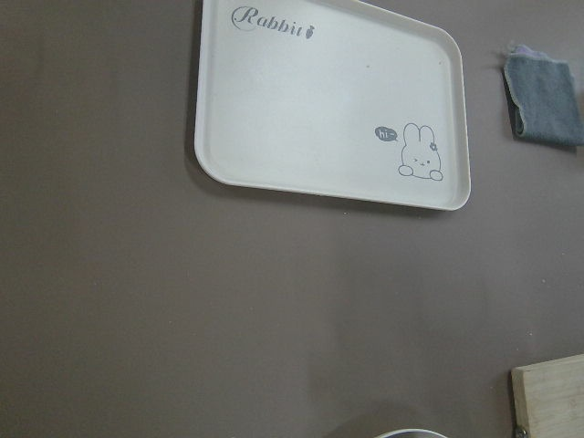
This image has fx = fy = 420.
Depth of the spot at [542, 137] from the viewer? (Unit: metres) 0.543 m.
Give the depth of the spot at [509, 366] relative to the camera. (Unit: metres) 0.468 m.
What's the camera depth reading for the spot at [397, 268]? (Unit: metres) 0.432 m.
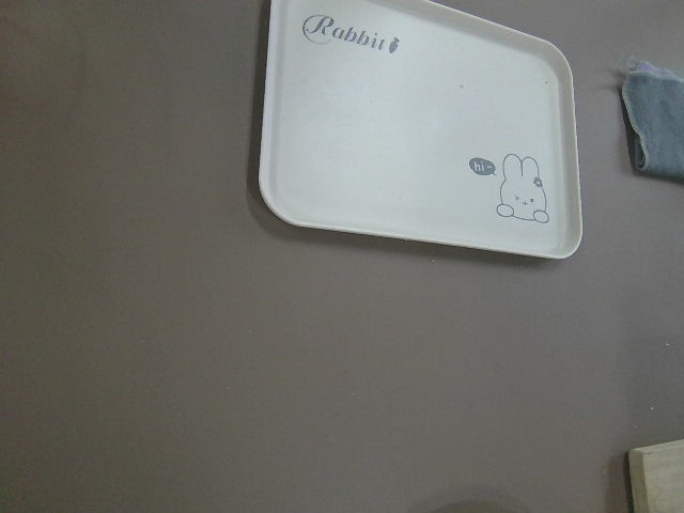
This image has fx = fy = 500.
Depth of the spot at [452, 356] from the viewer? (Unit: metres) 0.406 m.
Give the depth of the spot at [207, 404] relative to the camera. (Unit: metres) 0.329 m.
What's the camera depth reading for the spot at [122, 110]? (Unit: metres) 0.342 m.
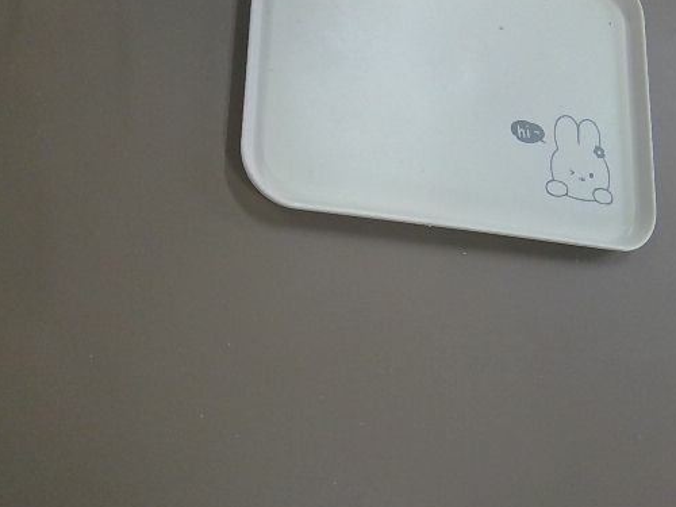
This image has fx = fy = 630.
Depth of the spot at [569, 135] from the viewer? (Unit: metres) 0.453 m.
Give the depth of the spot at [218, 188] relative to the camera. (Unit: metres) 0.355 m.
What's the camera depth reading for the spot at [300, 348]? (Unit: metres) 0.357 m.
